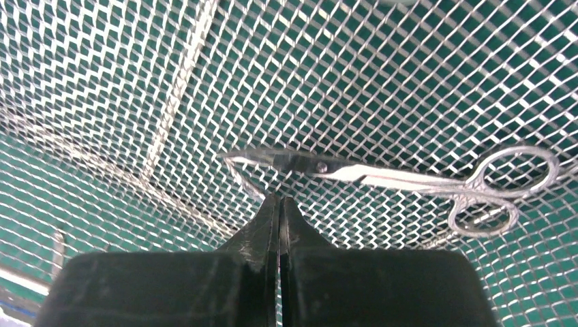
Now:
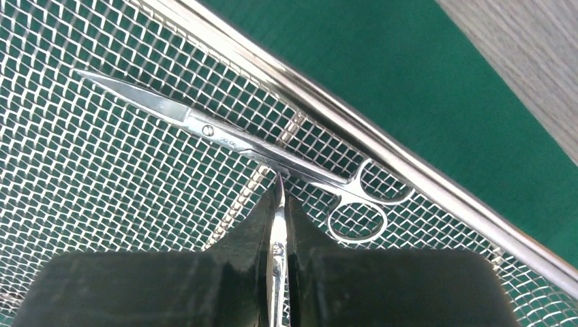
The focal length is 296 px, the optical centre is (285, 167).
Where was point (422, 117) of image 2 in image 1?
out of view
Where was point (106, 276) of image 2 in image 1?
on the gripper
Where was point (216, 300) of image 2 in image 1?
on the gripper
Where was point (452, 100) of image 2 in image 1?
out of view
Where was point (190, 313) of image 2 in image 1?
on the gripper
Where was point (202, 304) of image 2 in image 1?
on the gripper
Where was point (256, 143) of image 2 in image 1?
moved
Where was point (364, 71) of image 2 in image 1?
out of view
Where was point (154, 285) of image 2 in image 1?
on the gripper
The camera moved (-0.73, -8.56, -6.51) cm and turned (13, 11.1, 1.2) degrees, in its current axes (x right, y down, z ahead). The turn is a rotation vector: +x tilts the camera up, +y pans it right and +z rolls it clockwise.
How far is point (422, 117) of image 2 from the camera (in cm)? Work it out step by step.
In image 1: out of view, so can't triangulate
Depth ≈ 13.6 cm
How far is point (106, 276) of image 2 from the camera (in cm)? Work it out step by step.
In image 1: it moves with the camera, so can't triangulate
Depth ≈ 3.2 cm
